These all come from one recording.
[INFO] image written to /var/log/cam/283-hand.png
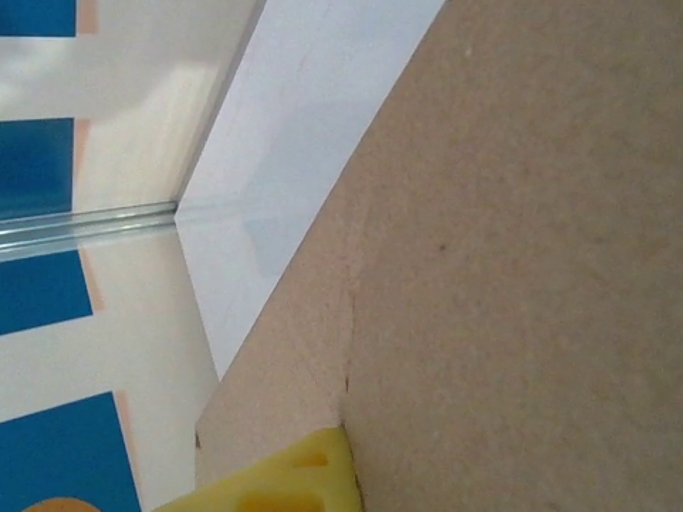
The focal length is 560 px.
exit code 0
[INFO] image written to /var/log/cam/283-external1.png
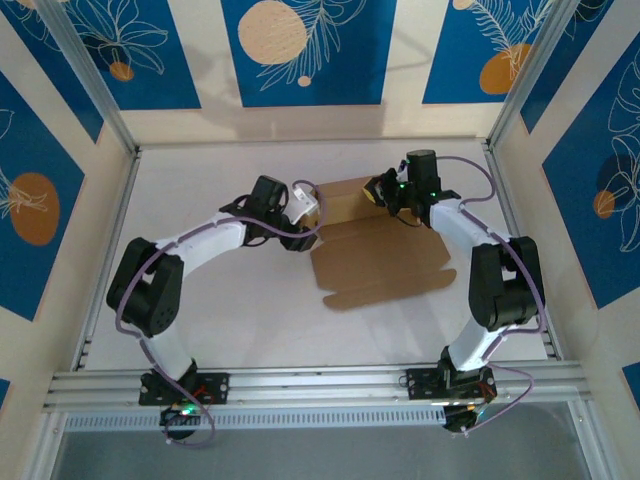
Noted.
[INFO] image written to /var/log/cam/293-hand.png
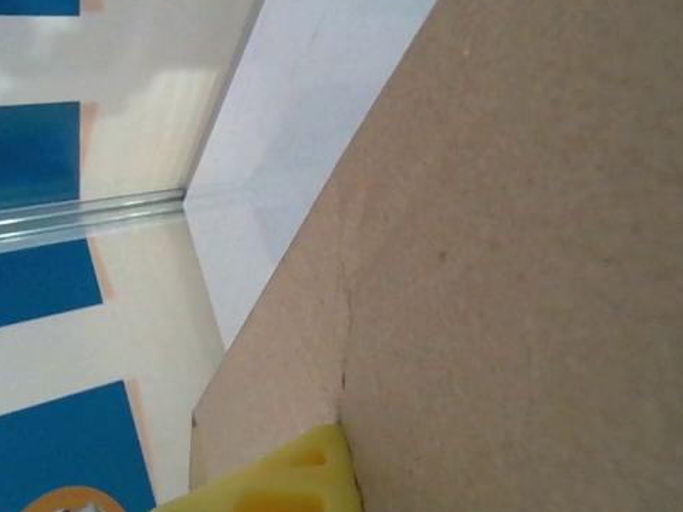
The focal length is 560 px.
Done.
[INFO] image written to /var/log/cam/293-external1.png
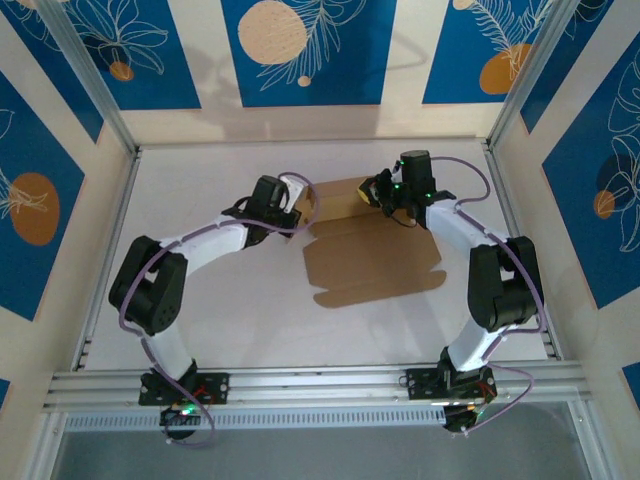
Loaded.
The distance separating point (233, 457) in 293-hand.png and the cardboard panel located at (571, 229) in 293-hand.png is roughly 13.5 centimeters.
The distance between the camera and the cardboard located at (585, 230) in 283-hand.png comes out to 5.0 centimeters.
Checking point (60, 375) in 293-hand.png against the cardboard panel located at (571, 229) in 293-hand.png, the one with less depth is the cardboard panel located at (571, 229) in 293-hand.png.
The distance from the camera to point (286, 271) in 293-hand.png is 11.5 centimeters.
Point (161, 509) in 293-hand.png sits 6.6 centimeters from the camera.
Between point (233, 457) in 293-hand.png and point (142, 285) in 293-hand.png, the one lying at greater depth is point (142, 285) in 293-hand.png.
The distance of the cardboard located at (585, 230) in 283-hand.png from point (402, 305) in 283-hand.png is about 3.0 centimeters.
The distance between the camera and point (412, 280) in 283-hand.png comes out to 7.2 centimeters.
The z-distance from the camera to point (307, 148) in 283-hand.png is 41.8 centimeters.
